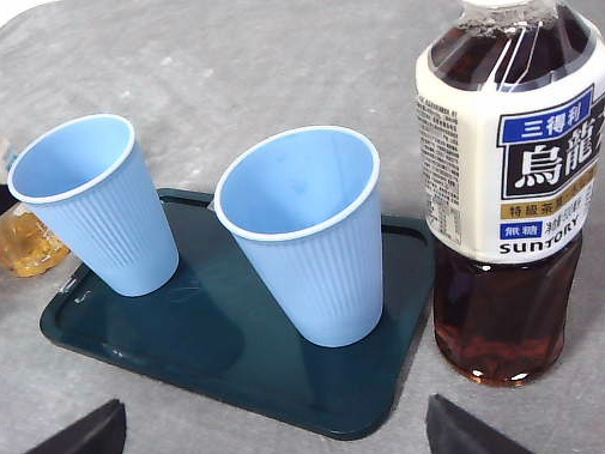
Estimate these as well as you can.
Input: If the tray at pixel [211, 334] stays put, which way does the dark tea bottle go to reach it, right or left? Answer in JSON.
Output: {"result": "left"}
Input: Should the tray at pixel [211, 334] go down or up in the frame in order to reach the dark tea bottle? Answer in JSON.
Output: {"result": "up"}
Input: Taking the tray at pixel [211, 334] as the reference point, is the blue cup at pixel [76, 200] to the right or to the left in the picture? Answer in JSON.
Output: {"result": "left"}
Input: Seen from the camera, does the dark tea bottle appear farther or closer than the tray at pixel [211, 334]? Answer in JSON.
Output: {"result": "closer"}
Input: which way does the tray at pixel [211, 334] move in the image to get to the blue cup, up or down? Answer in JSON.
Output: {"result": "up"}
